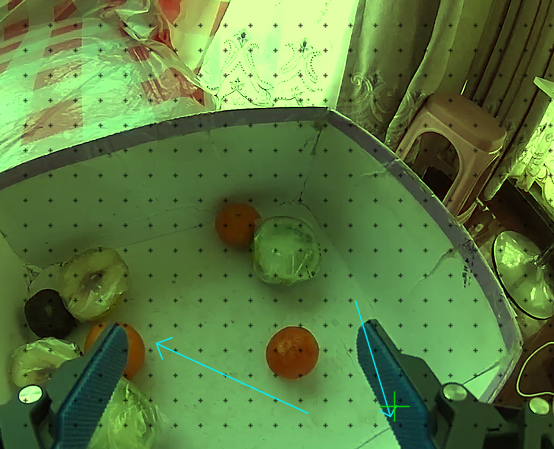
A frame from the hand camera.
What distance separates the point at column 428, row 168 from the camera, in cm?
136.4
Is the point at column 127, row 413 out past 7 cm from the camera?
yes
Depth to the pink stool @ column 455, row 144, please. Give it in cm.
88.3
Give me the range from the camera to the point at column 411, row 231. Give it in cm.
23.7
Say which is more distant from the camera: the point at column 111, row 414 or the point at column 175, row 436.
point at column 175, row 436
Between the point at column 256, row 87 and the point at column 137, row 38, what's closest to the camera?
point at column 137, row 38
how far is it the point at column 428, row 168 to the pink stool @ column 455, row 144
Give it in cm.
50.0
